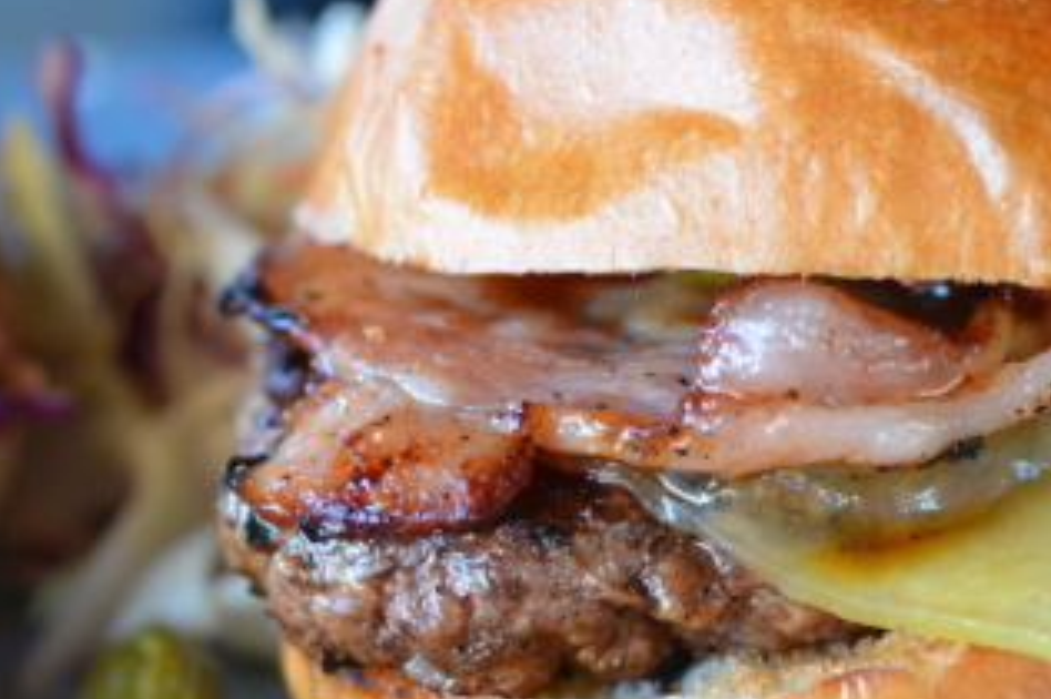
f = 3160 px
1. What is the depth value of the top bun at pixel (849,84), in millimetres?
Around 213mm.
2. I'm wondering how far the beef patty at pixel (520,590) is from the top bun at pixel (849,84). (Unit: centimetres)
Looks like 4.2cm.
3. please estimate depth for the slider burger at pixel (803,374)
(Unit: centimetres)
It's roughly 21.4cm from the lens.
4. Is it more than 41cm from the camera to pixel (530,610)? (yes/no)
no
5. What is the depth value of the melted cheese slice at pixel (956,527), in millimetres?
It's about 222mm away.
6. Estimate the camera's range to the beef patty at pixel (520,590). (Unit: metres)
Close to 0.223m.
